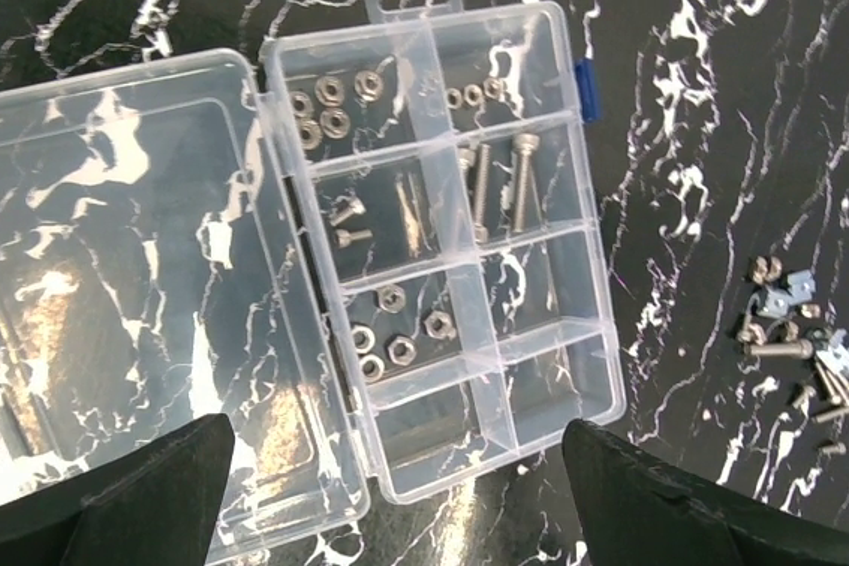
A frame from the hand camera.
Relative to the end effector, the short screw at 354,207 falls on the left.
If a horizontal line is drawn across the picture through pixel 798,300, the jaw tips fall below it.
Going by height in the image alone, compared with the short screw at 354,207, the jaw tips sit lower.
